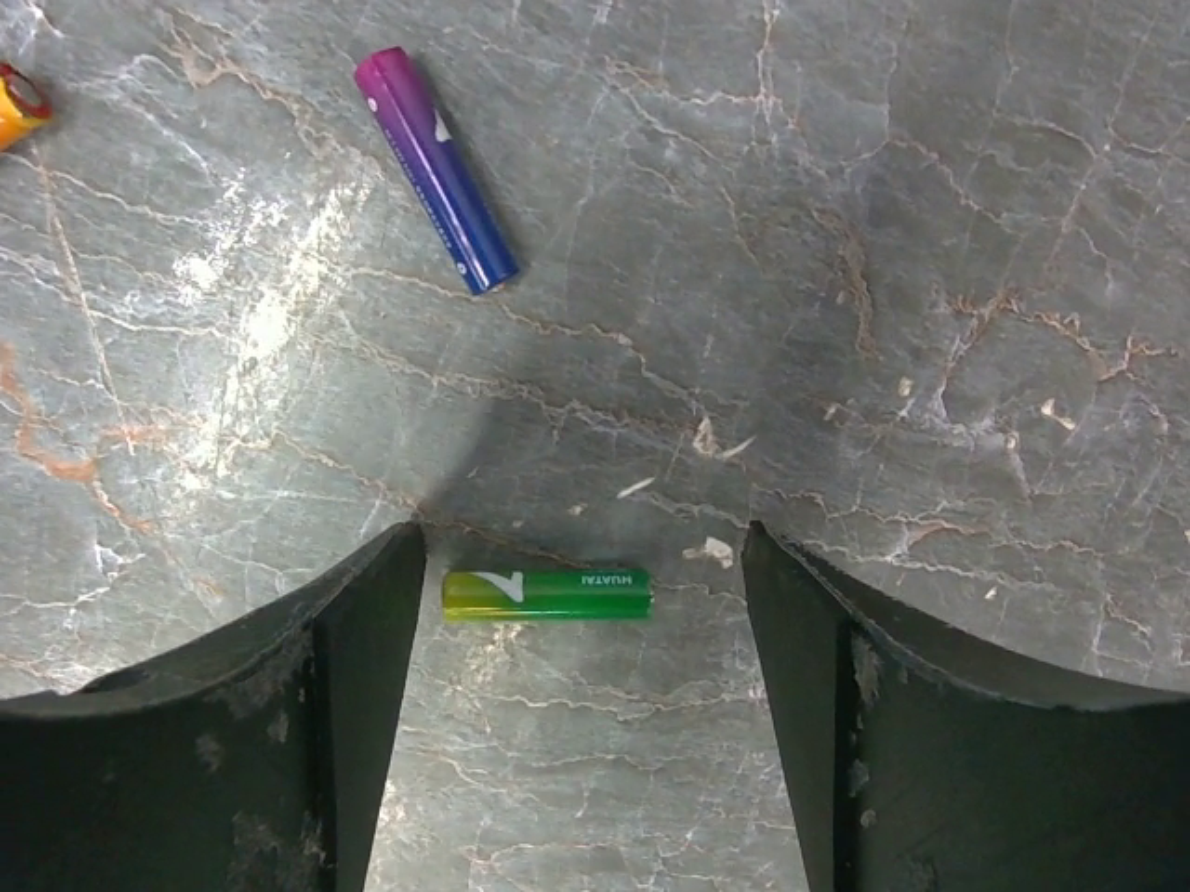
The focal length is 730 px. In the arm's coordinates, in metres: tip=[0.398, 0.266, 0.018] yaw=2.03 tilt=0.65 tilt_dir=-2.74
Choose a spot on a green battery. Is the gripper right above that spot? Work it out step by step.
Green battery: at (555, 593)
Spot straight below the gripper: (579, 528)
Error right in the picture: about -0.005 m
Error up in the picture: about -0.011 m
Picture right, in the arm's axes = (cos(yaw), sin(yaw)) = (cos(2.03), sin(2.03)) = (-0.443, 0.896)
Picture up, in the arm's axes = (-sin(yaw), cos(yaw)) = (-0.896, -0.443)
Move = error right * picture right + error up * picture up = -0.005 * (-0.443, 0.896) + (-0.011) * (-0.896, -0.443) = (0.012, 0.000) m
Goal = tip + move = (0.398, 0.266) + (0.012, 0.000) = (0.410, 0.266) m
Length of the move = sqrt(0.012^2 + 0.000^2) = 0.012 m
Lined up (within 0.02 m)? 0.012 < 0.02, so yes
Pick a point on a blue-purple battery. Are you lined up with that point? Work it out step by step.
Blue-purple battery: at (395, 91)
Spot straight below the gripper: (579, 528)
Error right in the picture: about -0.030 m
Error up in the picture: about 0.083 m
Picture right, in the arm's axes = (cos(yaw), sin(yaw)) = (cos(2.03), sin(2.03)) = (-0.443, 0.896)
Picture up, in the arm's axes = (-sin(yaw), cos(yaw)) = (-0.896, -0.443)
Move = error right * picture right + error up * picture up = -0.030 * (-0.443, 0.896) + 0.083 * (-0.896, -0.443) = (-0.061, -0.064) m
Goal = tip + move = (0.398, 0.266) + (-0.061, -0.064) = (0.337, 0.202) m
Length of the move = sqrt((-0.061)^2 + (-0.064)^2) = 0.088 m
Lined up (within 0.02 m)? 0.088 >= 0.02, so no
